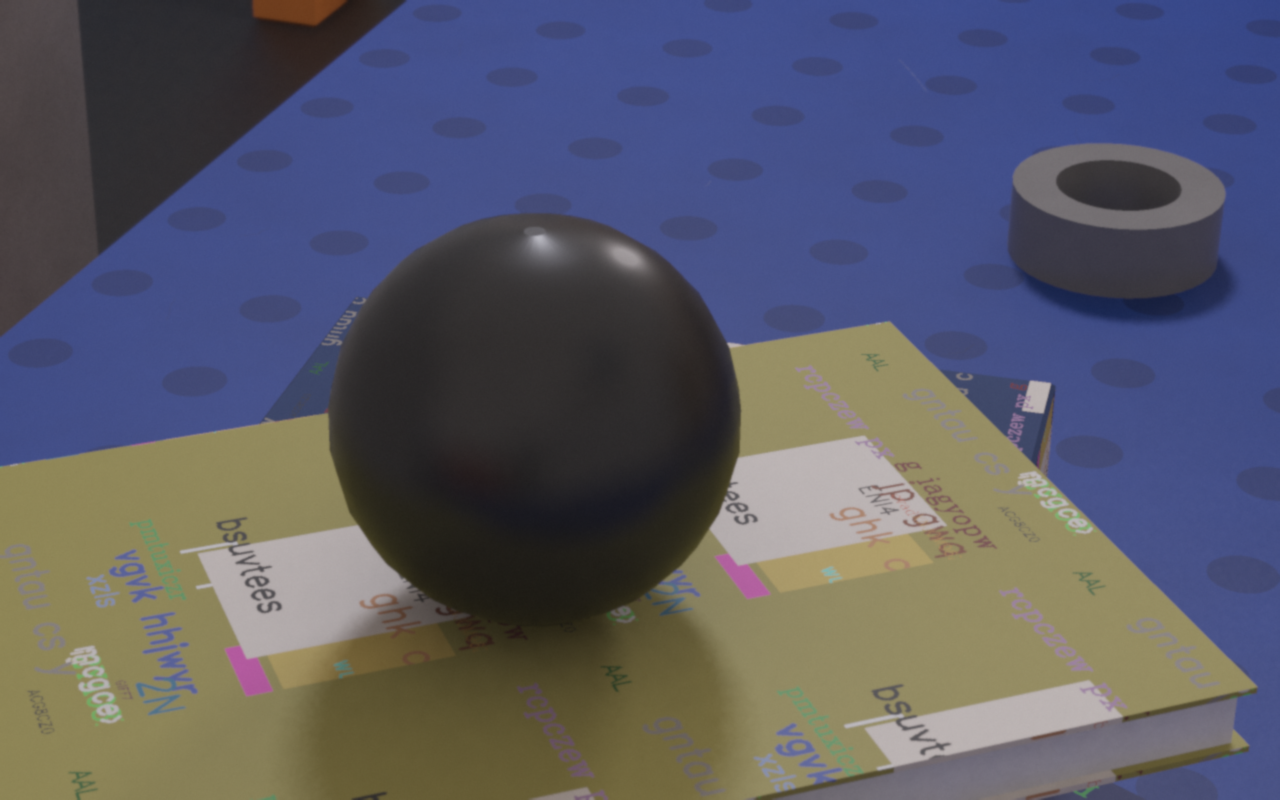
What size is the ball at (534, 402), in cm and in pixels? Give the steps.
True size ≈ 5.5 cm
Endpoints: (534, 213), (534, 625)
Size in pixels = 625 − 213 = 412 px
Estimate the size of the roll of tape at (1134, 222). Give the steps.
True size ≈ 5.3 cm
Endpoints: (1010, 209), (1220, 232)
Size in pixels = √((1220 − 1010)² + (232 − 209)²) = 211 px
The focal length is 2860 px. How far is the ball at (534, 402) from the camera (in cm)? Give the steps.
Distance = focal length × true size ÷ size in pixels = 2860 × 5.5 ÷ 412 = 38.2 cm
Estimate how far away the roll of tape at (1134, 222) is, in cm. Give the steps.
Distance = focal length × true size ÷ size in pixels = 2860 × 5.3 ÷ 211 = 71.8 cm
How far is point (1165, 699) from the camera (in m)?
0.387
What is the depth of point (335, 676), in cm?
38.9
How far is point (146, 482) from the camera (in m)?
0.434
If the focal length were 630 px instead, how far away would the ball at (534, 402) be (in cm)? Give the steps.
Distance = focal length × true size ÷ size in pixels = 630 × 5.5 ÷ 412 = 8.4 cm
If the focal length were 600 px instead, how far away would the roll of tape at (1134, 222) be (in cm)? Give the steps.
Distance = focal length × true size ÷ size in pixels = 600 × 5.3 ÷ 211 = 15.1 cm
